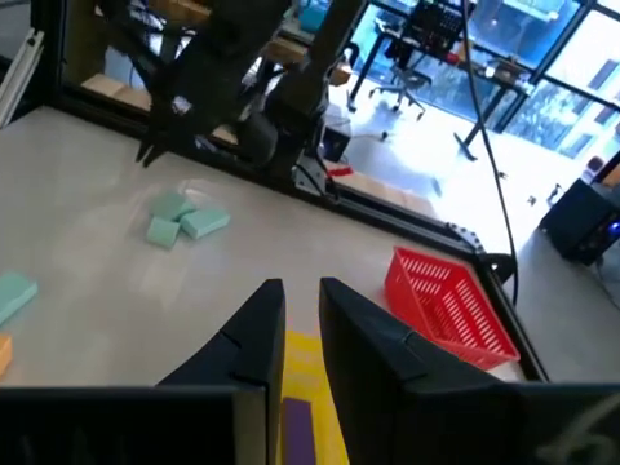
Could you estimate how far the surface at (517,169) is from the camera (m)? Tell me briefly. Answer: Around 4.34 m.
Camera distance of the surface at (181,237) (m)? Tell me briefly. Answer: About 0.48 m.
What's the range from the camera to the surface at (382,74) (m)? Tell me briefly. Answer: Estimated at 4.27 m.
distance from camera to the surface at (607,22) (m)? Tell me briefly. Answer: Maybe 3.80 m.
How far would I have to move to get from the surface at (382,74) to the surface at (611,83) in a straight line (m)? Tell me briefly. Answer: Somewhere around 2.01 m.
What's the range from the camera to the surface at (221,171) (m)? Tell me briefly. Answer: Roughly 0.63 m from the viewpoint.
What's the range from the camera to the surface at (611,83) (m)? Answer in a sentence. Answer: The camera is 4.03 m from the surface at (611,83).
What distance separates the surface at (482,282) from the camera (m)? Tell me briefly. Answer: Estimated at 0.68 m.
